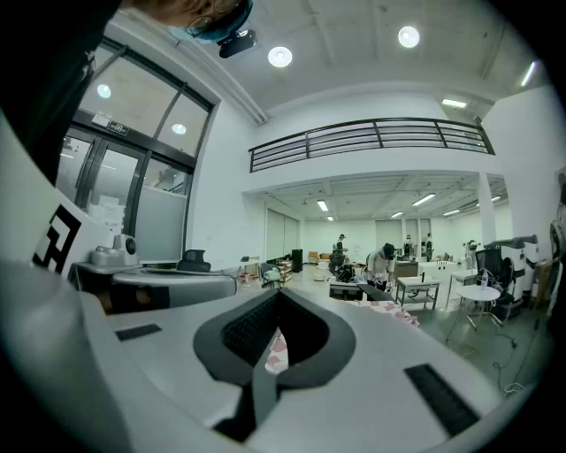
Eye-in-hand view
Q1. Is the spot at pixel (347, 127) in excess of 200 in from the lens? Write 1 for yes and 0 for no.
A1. 0

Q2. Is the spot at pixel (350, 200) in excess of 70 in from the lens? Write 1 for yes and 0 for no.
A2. 1

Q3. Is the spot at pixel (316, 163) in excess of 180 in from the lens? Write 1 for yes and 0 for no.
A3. 0

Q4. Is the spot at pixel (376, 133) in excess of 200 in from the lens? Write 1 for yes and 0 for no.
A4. 0

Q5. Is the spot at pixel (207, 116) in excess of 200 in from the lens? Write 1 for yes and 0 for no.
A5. 0

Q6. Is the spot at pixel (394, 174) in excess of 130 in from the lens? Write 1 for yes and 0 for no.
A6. 0

